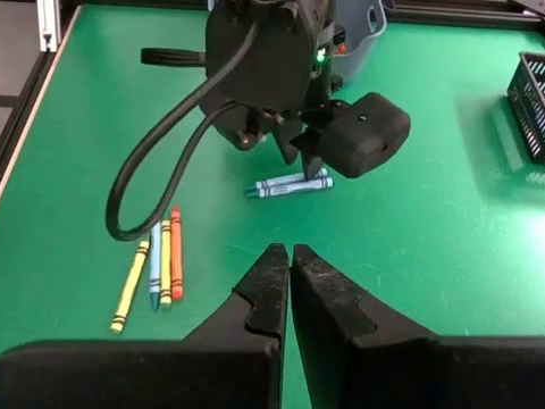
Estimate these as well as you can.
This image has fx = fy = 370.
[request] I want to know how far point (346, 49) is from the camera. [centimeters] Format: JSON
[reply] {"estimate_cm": 50.9}
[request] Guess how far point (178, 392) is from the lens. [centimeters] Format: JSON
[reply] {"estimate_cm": 3.5}
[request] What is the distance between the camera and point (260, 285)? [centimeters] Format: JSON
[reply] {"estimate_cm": 7.8}
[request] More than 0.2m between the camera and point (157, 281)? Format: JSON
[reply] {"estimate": true}
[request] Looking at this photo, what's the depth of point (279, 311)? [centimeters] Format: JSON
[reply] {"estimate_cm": 6.7}
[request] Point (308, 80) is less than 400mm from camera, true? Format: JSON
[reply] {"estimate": true}
